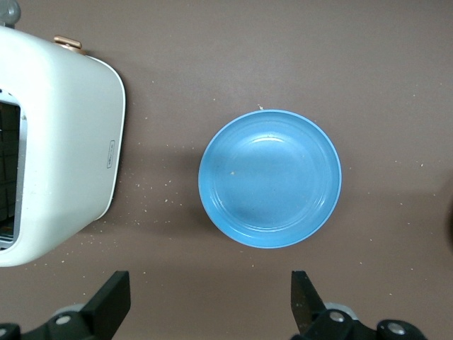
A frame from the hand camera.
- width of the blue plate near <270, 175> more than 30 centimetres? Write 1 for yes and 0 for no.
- 0
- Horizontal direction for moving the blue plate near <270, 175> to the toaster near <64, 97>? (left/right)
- Left
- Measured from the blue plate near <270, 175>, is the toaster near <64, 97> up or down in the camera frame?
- Up
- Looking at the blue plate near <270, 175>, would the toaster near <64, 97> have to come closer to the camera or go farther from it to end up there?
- Farther
